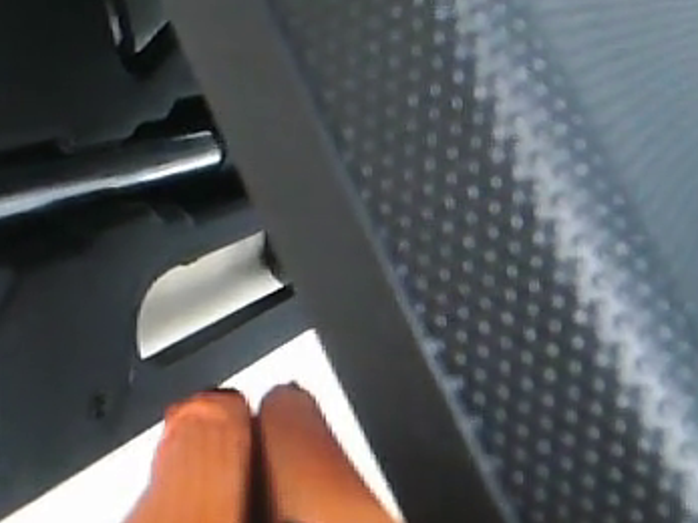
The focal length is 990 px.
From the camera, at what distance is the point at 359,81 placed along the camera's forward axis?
83 mm

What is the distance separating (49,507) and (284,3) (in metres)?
0.202

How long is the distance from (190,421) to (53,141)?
3.95 inches

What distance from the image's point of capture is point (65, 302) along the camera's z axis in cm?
19.8

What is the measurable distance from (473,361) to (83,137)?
13.3cm

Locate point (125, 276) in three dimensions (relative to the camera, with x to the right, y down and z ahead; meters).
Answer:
(-0.050, 0.003, 0.217)

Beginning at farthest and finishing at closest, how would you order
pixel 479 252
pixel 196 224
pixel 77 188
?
pixel 196 224 → pixel 77 188 → pixel 479 252

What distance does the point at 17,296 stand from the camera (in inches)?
7.21

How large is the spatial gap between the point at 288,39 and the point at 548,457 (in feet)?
0.132

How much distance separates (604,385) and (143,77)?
0.499 ft

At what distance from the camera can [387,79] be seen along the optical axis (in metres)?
0.083

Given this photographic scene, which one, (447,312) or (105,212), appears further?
(105,212)

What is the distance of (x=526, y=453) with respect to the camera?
0.083m

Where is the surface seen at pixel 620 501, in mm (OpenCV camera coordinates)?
(21, 18, 81)

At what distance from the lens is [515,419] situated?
8.3 cm

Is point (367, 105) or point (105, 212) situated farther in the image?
point (105, 212)

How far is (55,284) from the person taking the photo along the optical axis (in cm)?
19.4

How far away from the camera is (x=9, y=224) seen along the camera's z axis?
0.591ft

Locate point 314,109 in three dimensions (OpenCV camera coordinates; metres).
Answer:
(-0.003, -0.013, 0.084)

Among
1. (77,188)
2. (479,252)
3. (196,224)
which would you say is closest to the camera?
(479,252)

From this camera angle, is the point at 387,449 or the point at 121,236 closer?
the point at 387,449

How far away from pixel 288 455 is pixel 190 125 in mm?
149

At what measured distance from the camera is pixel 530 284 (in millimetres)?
82
